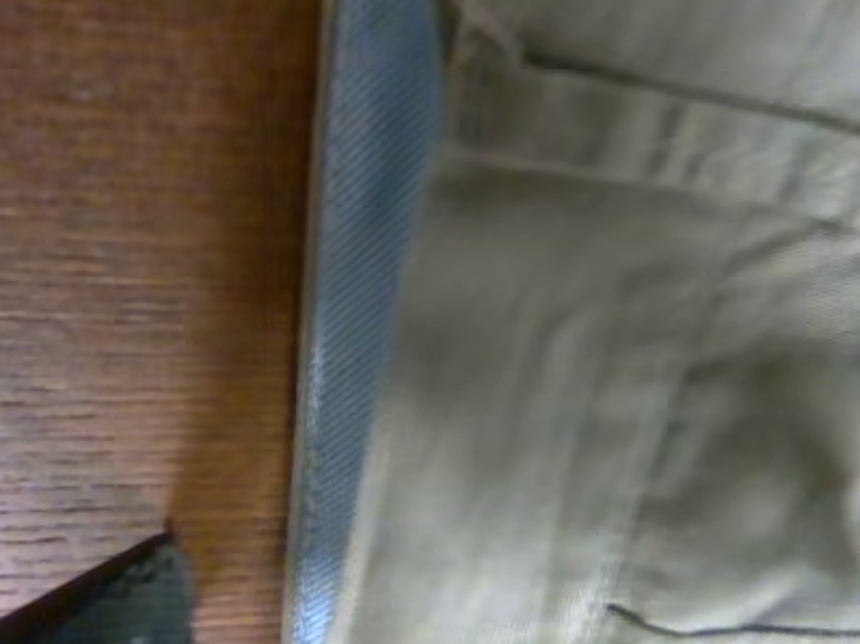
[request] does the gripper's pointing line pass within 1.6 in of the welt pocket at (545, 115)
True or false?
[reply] false
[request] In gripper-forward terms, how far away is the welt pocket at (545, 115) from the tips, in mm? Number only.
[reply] 23
